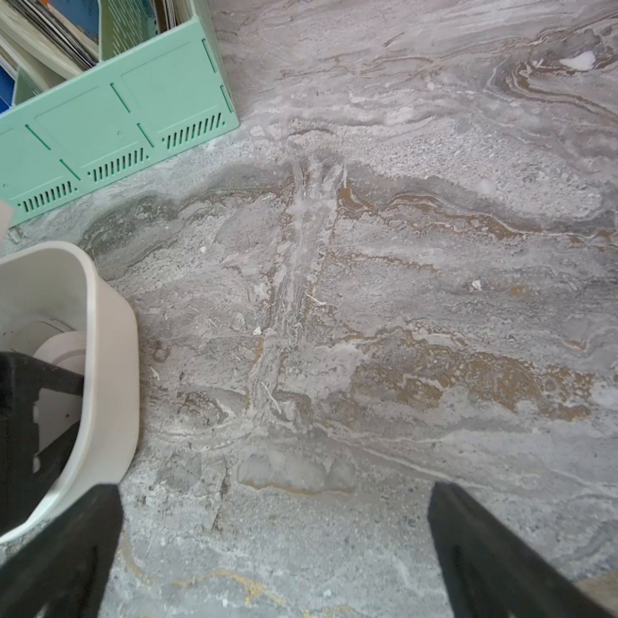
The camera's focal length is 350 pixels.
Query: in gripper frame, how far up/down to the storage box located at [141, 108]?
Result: Up by 96 mm.
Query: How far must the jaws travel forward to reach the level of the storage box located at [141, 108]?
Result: 271 mm.
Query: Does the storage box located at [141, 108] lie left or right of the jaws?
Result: Left.
